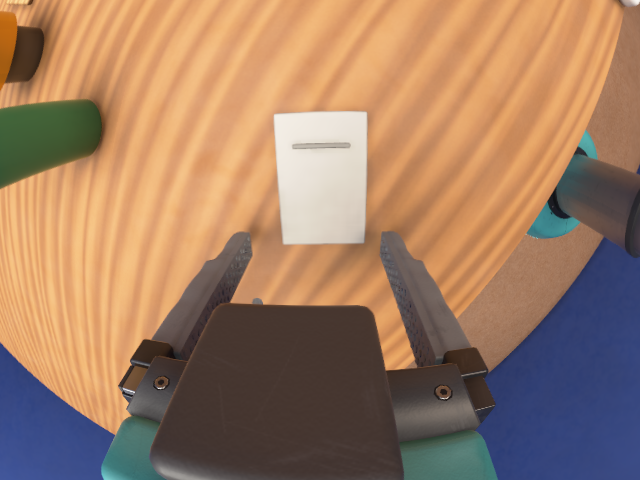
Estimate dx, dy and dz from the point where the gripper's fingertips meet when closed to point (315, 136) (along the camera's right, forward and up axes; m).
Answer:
(0.000, -0.017, 0.062)

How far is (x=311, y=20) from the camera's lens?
4.85 inches

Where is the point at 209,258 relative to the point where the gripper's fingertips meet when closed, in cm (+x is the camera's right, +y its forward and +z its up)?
(-7.9, 2.2, -1.1)

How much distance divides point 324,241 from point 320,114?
81mm

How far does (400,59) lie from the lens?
132 mm

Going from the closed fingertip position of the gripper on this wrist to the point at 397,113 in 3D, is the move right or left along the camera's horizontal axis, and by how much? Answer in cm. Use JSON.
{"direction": "right", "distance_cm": 4.9}

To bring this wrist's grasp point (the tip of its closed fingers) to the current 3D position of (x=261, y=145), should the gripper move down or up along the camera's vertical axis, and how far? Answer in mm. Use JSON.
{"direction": "up", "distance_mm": 60}

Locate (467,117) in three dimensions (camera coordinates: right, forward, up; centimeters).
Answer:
(9.4, 14.4, 7.8)

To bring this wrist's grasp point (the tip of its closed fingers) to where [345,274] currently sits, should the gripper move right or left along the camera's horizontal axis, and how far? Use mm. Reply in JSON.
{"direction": "right", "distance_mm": 21}

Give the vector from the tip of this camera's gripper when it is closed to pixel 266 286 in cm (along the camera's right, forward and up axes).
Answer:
(-3.7, 3.1, -3.3)

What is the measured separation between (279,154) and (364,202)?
60 millimetres

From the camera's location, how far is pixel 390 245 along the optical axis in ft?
0.478

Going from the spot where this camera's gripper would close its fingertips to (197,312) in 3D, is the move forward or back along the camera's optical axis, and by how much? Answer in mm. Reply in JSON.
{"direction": "back", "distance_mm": 74}

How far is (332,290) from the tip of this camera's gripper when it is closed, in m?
0.048

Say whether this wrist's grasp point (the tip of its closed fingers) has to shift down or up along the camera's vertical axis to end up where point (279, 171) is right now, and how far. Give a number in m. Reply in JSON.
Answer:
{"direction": "up", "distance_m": 0.044}

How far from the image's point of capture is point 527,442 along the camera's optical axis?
2.764 feet

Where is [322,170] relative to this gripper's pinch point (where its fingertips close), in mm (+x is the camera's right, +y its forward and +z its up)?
(4, -9, 44)

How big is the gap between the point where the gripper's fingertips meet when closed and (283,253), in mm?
30

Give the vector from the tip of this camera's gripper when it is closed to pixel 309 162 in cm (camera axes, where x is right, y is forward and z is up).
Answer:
(-0.3, -1.1, 4.8)

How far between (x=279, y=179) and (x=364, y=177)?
0.052 metres
